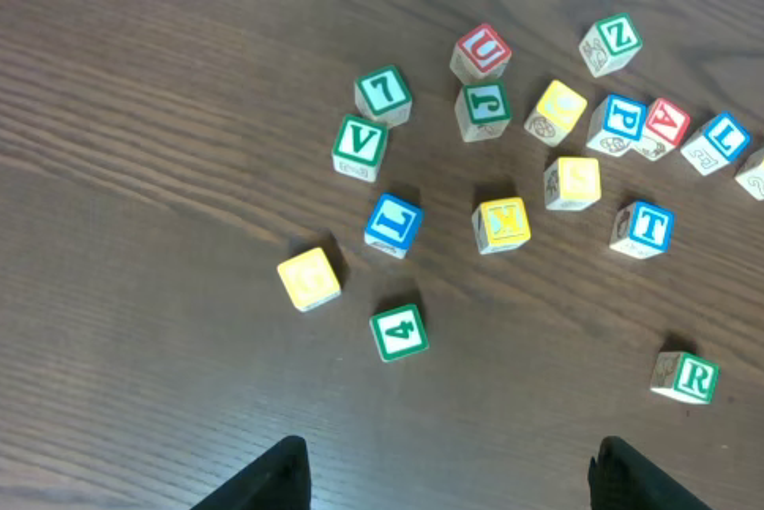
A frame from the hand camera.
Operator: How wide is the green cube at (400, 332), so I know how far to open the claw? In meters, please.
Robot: roughly 0.03m
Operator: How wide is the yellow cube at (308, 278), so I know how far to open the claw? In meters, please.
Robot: roughly 0.03m
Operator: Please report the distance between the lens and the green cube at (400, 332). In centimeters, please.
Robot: roughly 33cm
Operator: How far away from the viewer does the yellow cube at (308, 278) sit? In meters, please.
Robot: roughly 0.32m
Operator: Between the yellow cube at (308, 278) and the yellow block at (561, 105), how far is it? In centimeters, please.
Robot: roughly 21cm
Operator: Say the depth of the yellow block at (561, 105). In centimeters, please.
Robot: roughly 36cm
